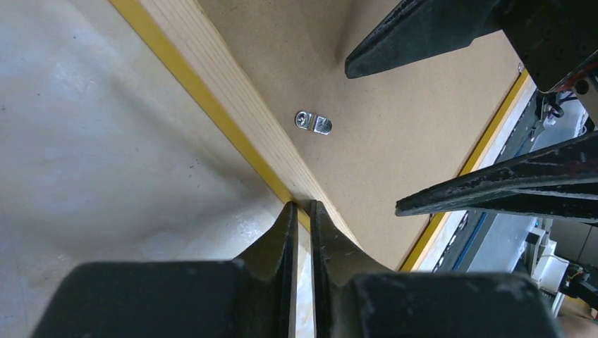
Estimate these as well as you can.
1. Work out how far the surface at (577,32) is from the surface at (98,243). Use mm. A rough figure will do. Answer in JSON.
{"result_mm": 189}
2. Please verify whether the lens is less than 50 millimeters from the surface at (57,118). Answer in JSON.
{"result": false}
3. Which is closer to where the photo was taken from, the surface at (98,243) or the surface at (395,94)? Answer in JSON.
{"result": "surface at (98,243)"}
4. Which is further into the scene, the surface at (513,167) or the surface at (456,319)? Answer in JSON.
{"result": "surface at (513,167)"}
5. Please tell me the depth of the surface at (88,180) as seen from the camera. Use mm. A rough figure will do. Answer in JSON.
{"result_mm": 98}
6. the depth at the surface at (577,32)? Use mm. A rough figure will do. Answer in JSON.
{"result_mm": 111}
